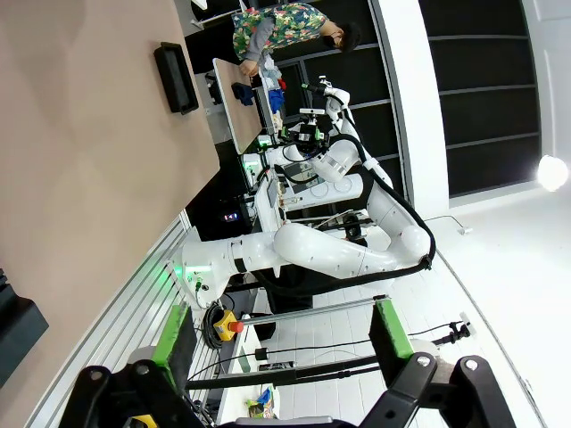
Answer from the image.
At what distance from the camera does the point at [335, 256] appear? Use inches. 32.3
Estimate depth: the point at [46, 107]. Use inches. 12.1
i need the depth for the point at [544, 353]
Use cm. 202.0
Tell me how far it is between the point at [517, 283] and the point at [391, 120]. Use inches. 116.0
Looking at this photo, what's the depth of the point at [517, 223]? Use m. 3.967
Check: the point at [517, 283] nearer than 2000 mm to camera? No.
